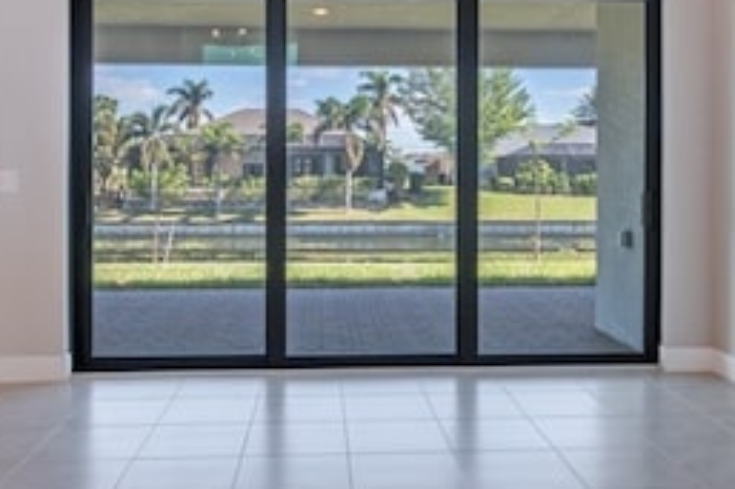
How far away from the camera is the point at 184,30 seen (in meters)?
4.44

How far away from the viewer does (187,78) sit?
4486mm

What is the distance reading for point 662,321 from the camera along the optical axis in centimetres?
466

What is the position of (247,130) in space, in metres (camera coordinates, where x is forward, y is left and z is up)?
(4.53, 0.72, 0.71)

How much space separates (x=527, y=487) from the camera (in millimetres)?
2998

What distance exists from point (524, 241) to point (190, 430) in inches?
89.2

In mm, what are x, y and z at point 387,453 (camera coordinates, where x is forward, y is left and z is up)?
(3351, -85, -860)

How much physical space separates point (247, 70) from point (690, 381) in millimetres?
3133

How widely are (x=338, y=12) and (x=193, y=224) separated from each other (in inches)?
61.0

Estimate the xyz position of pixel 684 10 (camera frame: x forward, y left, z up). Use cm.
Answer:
(443, -191, 142)

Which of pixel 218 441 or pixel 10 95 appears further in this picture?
pixel 10 95

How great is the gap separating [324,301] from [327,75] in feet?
4.51

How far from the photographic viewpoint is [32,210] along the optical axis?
434cm

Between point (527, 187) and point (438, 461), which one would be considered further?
point (527, 187)

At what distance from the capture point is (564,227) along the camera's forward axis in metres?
4.76

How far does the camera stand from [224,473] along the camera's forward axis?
124 inches

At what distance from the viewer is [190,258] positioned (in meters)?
4.63

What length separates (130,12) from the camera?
14.5 ft

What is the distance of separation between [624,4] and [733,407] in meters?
2.39

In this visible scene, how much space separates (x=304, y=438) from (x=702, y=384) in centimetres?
231

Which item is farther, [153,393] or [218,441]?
[153,393]
